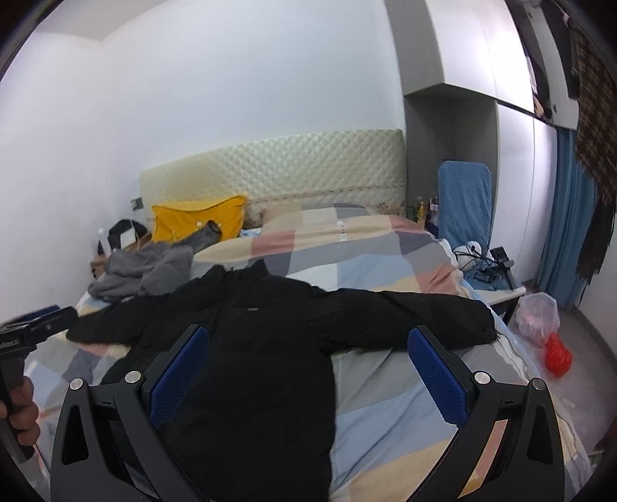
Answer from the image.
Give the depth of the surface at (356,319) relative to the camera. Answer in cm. ~52.1 centimeters.
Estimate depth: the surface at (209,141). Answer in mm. ~1263 millimeters.
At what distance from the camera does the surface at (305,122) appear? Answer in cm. ~123.6 centimeters.
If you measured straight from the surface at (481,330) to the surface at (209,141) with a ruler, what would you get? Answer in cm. ~159.2 centimeters.
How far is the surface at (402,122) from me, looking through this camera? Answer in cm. ~119.3 centimeters.
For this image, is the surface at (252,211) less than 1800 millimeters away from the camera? Yep.
